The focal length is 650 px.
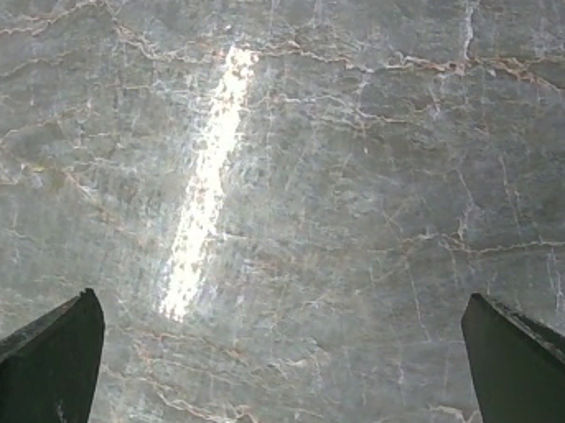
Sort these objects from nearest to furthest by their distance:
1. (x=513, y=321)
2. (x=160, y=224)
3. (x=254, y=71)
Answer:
1. (x=513, y=321)
2. (x=254, y=71)
3. (x=160, y=224)

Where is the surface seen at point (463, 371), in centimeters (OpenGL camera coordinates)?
(6.8, -6.0, -23.8)

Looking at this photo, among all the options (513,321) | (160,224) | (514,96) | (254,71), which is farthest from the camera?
(160,224)

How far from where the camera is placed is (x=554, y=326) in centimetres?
22.6

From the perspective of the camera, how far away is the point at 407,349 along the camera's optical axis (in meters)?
0.243

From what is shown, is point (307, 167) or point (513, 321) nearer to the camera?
point (513, 321)

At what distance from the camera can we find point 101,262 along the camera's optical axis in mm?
277

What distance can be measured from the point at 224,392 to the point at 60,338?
159mm

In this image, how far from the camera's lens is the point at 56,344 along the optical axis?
0.392ft

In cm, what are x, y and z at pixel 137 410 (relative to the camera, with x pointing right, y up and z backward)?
(-6.4, -8.9, -28.5)

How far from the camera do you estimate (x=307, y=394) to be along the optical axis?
0.259 m

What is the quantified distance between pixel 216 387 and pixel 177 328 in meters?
0.030

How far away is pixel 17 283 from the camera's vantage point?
0.293m

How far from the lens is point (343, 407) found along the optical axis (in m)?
0.255

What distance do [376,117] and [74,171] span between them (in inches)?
5.09

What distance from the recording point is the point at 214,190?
0.256 m

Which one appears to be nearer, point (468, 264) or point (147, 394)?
point (468, 264)

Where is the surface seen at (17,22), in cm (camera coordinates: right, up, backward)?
(-11.0, 7.9, -26.9)

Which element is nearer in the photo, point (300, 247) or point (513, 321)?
point (513, 321)

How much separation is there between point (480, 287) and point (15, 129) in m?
0.202

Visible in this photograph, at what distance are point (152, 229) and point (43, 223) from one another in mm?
53

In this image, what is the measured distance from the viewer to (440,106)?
225 mm

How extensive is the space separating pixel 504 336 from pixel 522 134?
0.115 meters
